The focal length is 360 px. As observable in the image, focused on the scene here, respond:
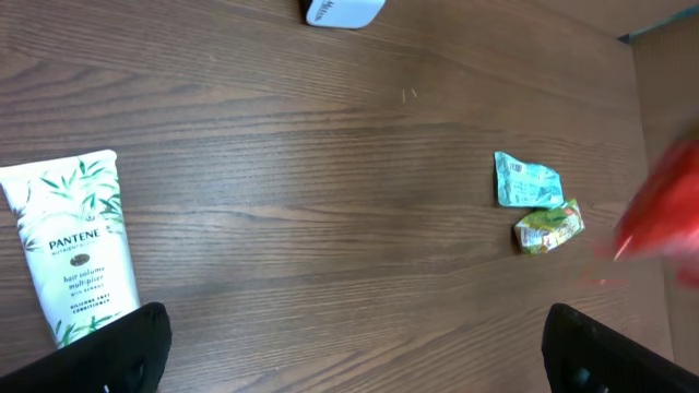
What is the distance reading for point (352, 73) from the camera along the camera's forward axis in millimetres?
431

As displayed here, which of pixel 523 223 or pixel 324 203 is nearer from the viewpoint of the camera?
pixel 324 203

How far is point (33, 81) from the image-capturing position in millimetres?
282

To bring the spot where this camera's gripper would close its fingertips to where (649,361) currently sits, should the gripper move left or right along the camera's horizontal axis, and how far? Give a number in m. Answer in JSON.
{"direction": "right", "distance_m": 0.055}

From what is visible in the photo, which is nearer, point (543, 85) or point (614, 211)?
point (543, 85)

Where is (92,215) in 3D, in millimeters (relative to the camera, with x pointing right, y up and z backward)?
(-199, -14, -271)

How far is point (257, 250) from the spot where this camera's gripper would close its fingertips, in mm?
274

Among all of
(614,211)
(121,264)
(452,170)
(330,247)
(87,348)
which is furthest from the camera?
(614,211)

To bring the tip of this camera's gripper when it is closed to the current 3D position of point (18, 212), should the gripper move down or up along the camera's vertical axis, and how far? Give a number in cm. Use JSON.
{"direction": "up", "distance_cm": 2.3}

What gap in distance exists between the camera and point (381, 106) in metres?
0.45

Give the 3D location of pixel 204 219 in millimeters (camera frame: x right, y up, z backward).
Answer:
(-137, -21, -332)

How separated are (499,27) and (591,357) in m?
0.63

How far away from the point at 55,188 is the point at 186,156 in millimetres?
100

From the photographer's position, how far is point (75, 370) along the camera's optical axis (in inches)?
2.55

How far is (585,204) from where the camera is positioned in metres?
0.65

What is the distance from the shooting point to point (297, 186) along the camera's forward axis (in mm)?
381

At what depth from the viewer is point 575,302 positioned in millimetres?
599

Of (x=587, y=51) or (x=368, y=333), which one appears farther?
(x=587, y=51)

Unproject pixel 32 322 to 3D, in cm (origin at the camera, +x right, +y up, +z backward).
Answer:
(-24.0, -9.4, -26.6)

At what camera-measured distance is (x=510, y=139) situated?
564mm

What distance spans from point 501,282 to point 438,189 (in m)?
0.17

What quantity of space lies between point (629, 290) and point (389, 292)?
573mm

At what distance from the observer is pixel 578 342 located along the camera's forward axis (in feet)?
0.25

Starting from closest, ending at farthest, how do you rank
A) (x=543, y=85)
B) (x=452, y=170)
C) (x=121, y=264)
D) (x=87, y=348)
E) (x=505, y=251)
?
(x=87, y=348)
(x=121, y=264)
(x=452, y=170)
(x=505, y=251)
(x=543, y=85)

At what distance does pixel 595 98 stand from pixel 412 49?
471 mm

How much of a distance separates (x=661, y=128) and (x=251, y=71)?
887mm

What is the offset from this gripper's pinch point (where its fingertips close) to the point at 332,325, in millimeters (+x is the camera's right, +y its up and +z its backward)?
(-18, -105, -288)
